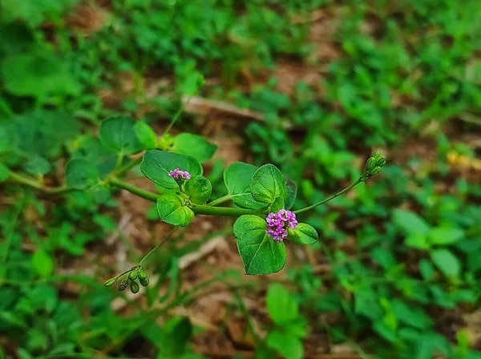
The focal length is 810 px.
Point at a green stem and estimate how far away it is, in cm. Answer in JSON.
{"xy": [195, 207], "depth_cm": 29.0}
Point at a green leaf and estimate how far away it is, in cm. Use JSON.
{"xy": [167, 164], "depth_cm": 29.9}
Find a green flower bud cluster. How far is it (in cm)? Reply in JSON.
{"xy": [131, 280], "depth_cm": 27.0}
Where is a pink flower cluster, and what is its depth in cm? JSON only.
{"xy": [280, 223], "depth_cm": 27.7}
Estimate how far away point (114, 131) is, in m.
0.35
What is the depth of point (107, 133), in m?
0.35
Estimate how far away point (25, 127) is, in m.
0.39
